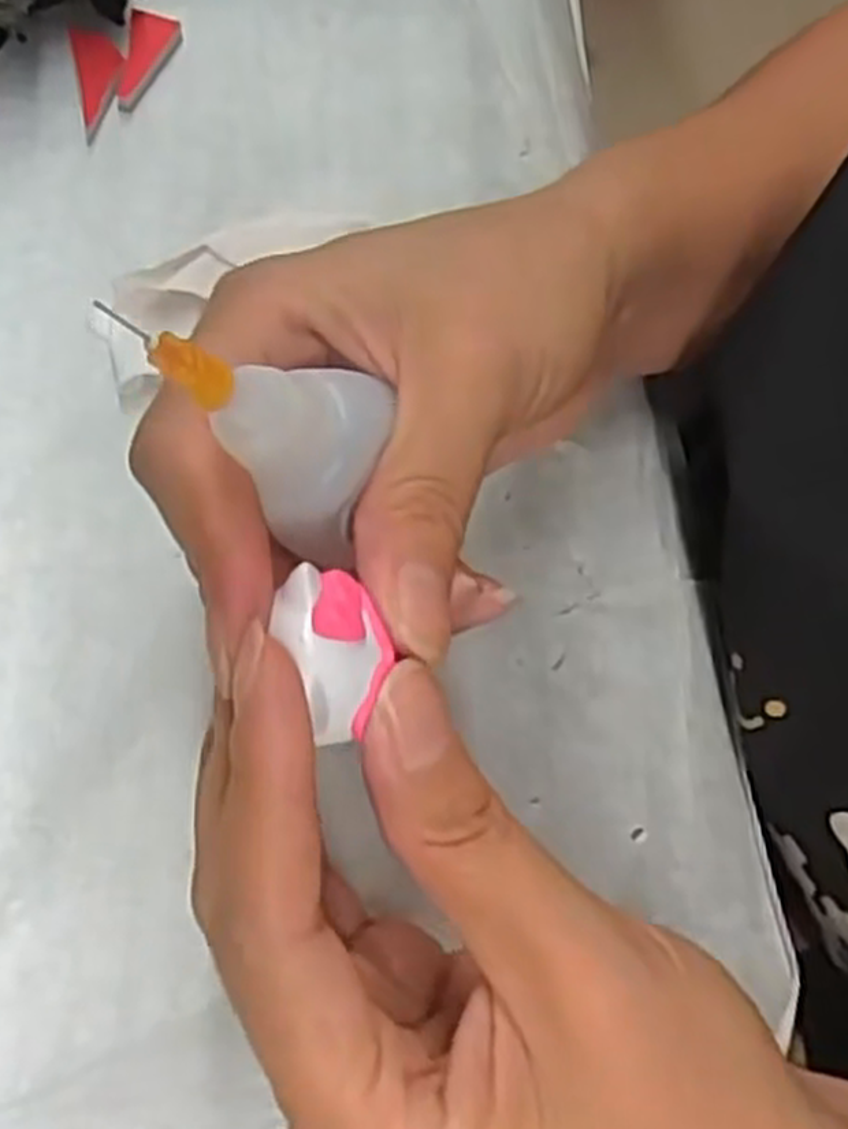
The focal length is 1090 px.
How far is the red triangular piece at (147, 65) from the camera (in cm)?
32.1
